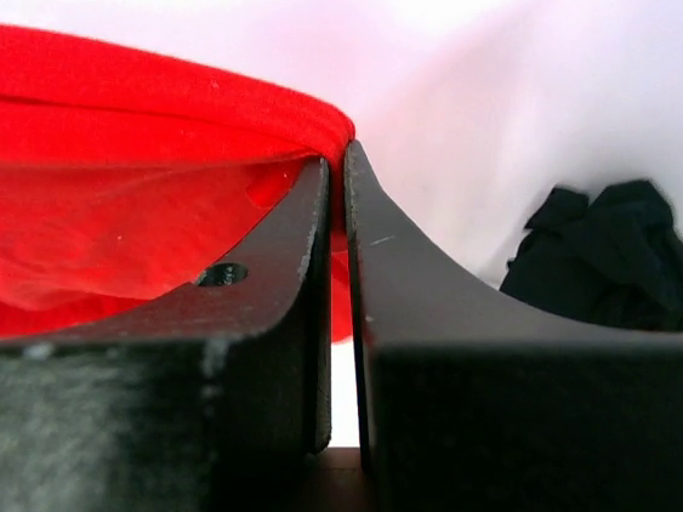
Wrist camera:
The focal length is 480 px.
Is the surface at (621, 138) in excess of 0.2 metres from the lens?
Yes
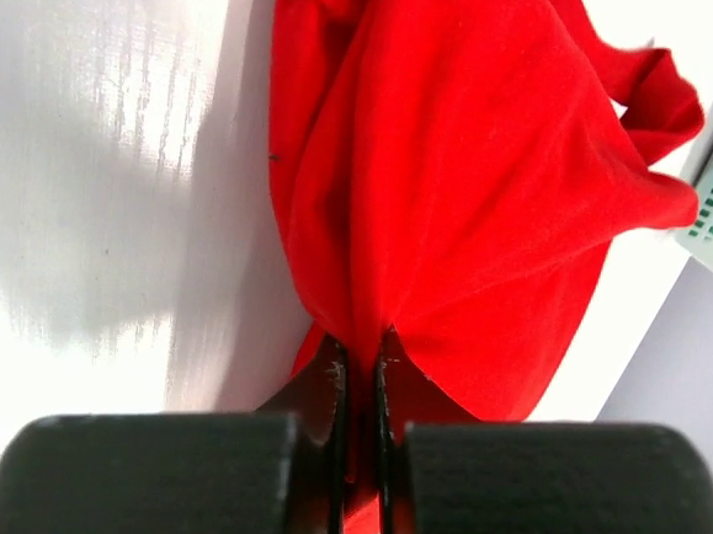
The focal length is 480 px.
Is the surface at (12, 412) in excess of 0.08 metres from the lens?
Yes
